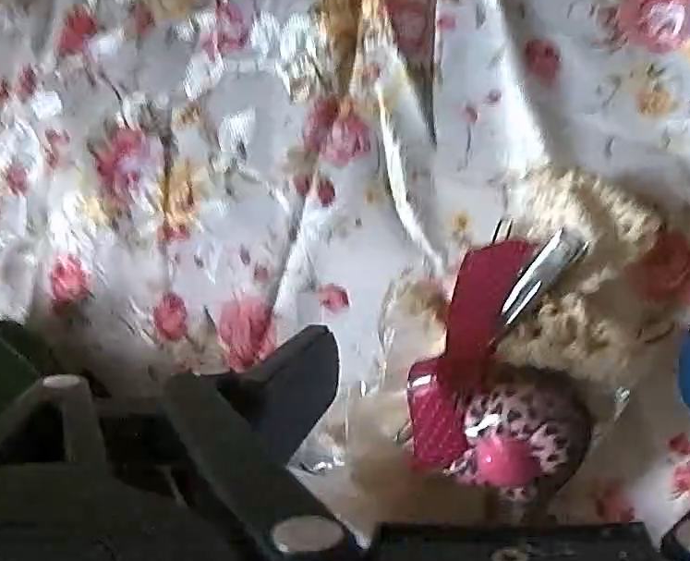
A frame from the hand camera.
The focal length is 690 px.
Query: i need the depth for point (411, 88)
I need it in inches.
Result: 8.1
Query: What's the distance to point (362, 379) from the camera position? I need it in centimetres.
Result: 20.4
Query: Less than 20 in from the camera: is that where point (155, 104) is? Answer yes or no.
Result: yes
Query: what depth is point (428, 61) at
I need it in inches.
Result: 8.2
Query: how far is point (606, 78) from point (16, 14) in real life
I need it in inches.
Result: 10.5
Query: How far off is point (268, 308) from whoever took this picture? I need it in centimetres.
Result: 21.9
